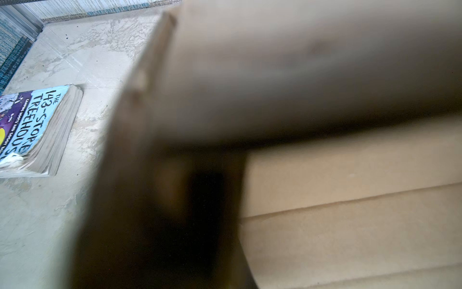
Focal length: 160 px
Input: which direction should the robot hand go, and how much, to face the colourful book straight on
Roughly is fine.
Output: left: 10 inches and up: 0 inches
